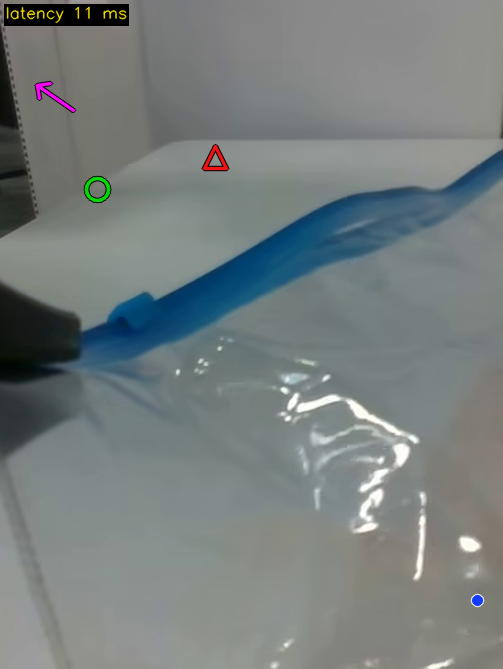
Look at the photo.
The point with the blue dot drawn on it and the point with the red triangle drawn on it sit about 55.3 cm from each other.
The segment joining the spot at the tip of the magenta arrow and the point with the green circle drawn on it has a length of 87.6 cm.
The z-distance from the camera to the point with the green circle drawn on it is 67.6 cm.
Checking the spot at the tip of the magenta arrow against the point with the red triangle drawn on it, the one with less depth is the point with the red triangle drawn on it.
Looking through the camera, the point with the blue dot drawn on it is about 27.1 cm away.
